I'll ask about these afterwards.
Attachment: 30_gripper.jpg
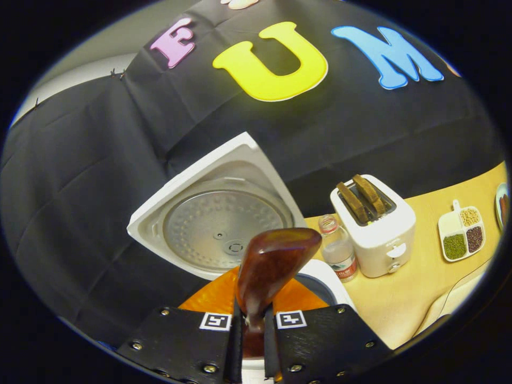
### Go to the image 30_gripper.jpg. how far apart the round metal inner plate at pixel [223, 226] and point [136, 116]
Approx. 0.854 m.

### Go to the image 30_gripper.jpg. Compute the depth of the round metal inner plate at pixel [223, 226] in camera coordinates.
Approx. 0.206 m.

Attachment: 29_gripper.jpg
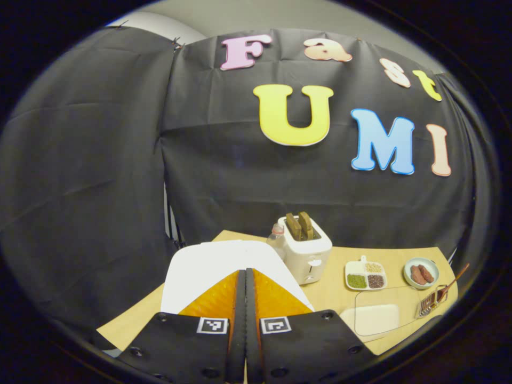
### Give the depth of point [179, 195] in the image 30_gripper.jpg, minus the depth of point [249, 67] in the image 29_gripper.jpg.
-0.486 m.

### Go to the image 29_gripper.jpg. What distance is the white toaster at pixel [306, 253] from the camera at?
Approx. 0.435 m.

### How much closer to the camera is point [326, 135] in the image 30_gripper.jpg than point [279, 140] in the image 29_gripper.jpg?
0.275 m.

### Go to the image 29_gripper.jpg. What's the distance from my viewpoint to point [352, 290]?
Approx. 0.409 m.

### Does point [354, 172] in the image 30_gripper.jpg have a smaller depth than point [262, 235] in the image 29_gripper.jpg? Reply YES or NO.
YES.

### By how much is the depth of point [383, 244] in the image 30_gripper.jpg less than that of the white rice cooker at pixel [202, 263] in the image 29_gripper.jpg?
0.134 m.

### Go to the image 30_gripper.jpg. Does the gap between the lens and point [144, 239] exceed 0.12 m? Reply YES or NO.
YES.

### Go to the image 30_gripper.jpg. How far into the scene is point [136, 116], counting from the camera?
Approx. 0.632 m.

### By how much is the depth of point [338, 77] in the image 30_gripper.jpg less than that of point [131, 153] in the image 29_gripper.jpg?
0.306 m.

